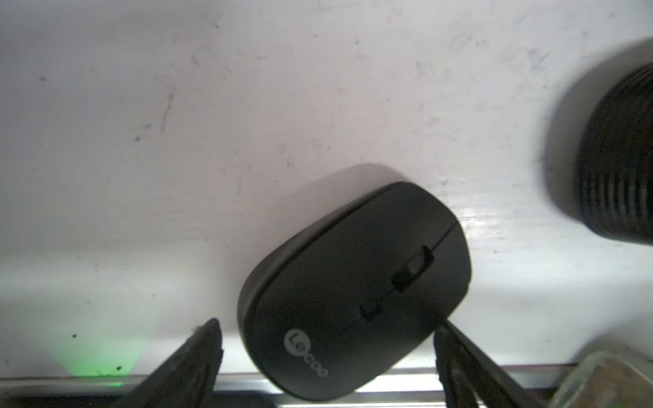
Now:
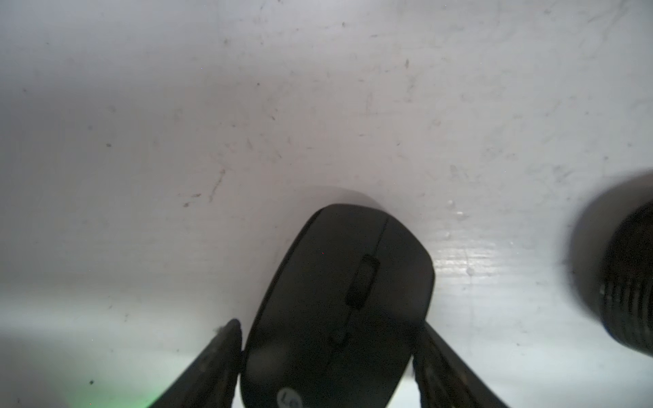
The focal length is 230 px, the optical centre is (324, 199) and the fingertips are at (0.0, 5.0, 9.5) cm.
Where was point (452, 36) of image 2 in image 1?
out of view
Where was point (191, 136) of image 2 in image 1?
[129, 57]
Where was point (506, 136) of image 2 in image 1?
[474, 20]
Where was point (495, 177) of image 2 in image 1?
[465, 70]
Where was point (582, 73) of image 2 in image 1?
out of view
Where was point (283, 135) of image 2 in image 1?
[231, 47]
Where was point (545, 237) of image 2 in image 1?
[520, 134]
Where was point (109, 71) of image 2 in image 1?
out of view
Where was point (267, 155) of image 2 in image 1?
[215, 71]
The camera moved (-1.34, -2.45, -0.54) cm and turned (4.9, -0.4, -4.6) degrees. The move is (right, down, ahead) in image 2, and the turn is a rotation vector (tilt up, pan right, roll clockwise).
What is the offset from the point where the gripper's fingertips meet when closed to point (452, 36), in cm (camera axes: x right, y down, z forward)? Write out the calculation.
Match in image 1: out of view, so can't triangulate
Estimated depth ≈ 8.7 cm
Right of the camera ≈ 4.8 cm
Down from the camera ≈ -5.8 cm
Offset = (right, down, depth) − fingertips = (4.8, -5.8, 8.7) − (0.0, 5.0, 9.5) = (4.8, -10.8, -0.8) cm
If I closed now, would that point be between the fingertips? no
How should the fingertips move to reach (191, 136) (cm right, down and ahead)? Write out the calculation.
Match in image 1: (129, 57)
Lens distortion: small
Without the rotation = (129, 57) rotated by (-4.9, 0.4, 4.6) degrees = (152, 70)
Disparity in y = 70 − 136 = -66 px
Pixels from centre = 70 − 199 = -129 px
Depth = (focal length × move down − pixels from centre × move ahead) ÷ disparity = (230 × (-2.45) − (-129) × (-0.54)) ÷ (-66) = (-563.5 − 69.66) ÷ (-66) = -633.16 ÷ (-66) = 9.6 cm
Right of the camera = (x − centre x) × depth ÷ focal length = (191 − 324) × 9.6 ÷ 230 = -5.6 cm
Down from the camera = (y − centre y) × depth ÷ focal length = (136 − 199) × 9.6 ÷ 230 = -2.6 cm
Offset = (right, down, depth) − fingertips = (-5.6, -2.6, 9.6) − (0.0, 5.0, 9.5) = (-5.6, -7.6, 0.1) cm
If I closed now, would that point be between the fingertips? no
